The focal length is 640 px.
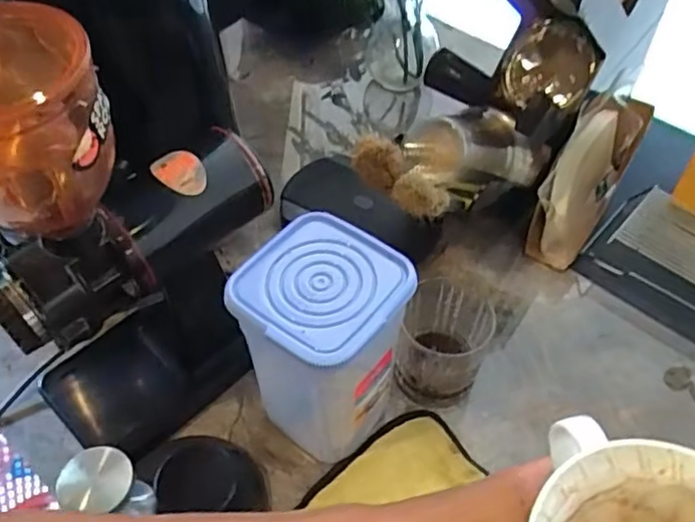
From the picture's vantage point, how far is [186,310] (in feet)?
2.12

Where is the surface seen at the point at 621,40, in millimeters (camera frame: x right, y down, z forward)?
(275, -222, 649)

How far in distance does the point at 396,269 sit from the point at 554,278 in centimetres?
31.0

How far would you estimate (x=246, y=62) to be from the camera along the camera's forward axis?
0.97 m

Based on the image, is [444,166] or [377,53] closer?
[444,166]

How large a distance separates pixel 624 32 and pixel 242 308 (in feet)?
1.59

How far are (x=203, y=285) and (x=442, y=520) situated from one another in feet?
1.33

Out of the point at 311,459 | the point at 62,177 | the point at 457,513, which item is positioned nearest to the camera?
the point at 457,513

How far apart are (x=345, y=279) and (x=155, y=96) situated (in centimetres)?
33.8

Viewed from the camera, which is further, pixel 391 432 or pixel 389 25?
pixel 389 25

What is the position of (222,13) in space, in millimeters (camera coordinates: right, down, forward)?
(-201, -398, 1036)

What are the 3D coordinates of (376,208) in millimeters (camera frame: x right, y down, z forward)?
(32, -58, 712)

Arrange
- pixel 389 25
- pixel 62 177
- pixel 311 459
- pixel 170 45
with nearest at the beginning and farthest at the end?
pixel 62 177 → pixel 311 459 → pixel 170 45 → pixel 389 25

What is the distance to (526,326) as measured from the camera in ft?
2.11

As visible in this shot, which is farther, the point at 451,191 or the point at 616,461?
the point at 451,191

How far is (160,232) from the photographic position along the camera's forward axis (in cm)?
47.6

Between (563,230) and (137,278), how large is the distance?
17.42 inches

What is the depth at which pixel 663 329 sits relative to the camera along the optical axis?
0.66m

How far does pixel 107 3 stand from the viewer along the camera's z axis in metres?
0.48

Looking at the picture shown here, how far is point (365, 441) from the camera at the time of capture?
567 mm

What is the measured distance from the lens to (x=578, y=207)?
0.68 meters

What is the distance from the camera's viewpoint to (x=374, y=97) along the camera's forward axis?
90.2cm

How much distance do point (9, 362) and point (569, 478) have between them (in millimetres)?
554
